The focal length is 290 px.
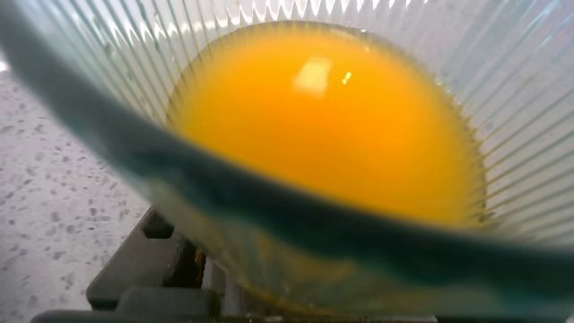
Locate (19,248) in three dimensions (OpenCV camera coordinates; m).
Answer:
(-0.104, 0.033, 0.112)

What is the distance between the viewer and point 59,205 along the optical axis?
122 mm

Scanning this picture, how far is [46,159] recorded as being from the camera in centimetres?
13.3

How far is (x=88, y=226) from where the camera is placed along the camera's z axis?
11.9 centimetres

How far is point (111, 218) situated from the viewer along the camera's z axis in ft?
0.40

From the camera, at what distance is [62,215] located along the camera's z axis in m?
0.12

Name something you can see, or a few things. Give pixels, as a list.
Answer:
- ribbed cup [511, 73]
- liquid [332, 117]

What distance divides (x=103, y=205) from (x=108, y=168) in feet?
0.05

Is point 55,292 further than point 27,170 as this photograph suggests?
No

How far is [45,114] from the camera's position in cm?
14.4

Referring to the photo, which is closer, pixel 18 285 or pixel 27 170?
pixel 18 285

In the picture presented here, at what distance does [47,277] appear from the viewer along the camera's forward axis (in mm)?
108

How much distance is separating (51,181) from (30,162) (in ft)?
0.05

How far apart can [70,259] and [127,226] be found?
23 millimetres

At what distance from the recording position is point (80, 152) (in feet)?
0.45

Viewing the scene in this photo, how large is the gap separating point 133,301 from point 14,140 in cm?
13.0

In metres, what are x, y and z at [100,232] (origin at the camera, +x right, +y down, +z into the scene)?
(-0.076, 0.028, 0.118)
